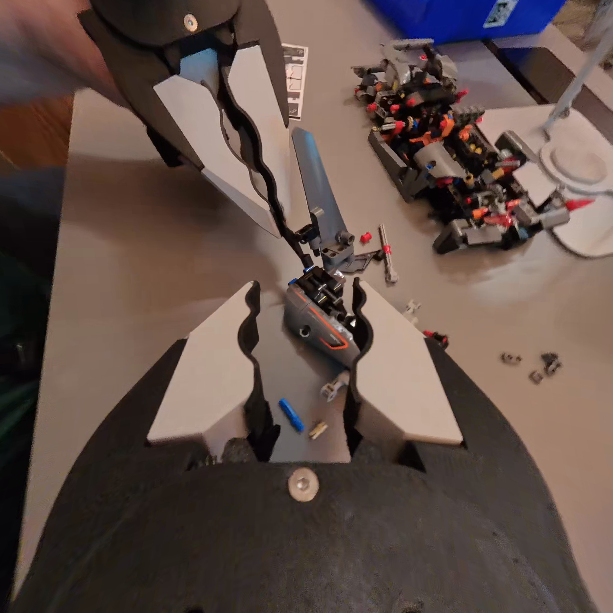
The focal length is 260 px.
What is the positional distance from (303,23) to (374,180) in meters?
0.32

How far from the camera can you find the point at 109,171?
0.24 meters

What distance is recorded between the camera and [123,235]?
22.0 centimetres

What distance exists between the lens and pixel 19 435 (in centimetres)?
16.0

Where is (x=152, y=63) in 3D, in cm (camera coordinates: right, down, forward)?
(-7.6, -12.0, 12.7)

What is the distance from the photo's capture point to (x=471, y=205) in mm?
245

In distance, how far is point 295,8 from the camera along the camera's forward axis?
0.40m

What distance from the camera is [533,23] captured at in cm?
42.4

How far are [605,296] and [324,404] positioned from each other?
0.940ft

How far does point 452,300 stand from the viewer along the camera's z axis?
0.23 meters

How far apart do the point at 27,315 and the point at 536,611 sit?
28.3 cm

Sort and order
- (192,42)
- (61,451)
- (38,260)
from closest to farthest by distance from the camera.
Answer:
(192,42)
(61,451)
(38,260)

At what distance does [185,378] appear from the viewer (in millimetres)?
75

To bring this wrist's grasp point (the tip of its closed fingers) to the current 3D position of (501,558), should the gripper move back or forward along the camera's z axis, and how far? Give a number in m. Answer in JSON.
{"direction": "back", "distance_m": 0.111}

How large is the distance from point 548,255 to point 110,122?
1.538ft

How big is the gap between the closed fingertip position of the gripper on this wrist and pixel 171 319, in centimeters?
11.5

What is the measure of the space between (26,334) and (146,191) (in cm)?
14.9

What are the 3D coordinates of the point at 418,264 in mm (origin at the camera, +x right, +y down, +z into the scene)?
(104, -38, 237)

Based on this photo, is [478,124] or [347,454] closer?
[347,454]

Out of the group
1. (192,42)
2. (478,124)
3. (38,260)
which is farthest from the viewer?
(478,124)

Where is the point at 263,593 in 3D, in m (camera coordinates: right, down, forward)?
(-0.006, 0.042, 0.038)

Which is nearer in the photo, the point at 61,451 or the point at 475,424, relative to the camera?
the point at 475,424

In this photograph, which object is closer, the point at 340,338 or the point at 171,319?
the point at 340,338

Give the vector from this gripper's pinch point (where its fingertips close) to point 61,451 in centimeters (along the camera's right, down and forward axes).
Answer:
(-15.0, 10.4, 0.5)

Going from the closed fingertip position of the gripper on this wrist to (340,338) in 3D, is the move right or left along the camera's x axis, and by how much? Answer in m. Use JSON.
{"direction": "right", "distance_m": 0.023}

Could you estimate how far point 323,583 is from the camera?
1.52 inches

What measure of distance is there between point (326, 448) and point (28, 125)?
0.78m
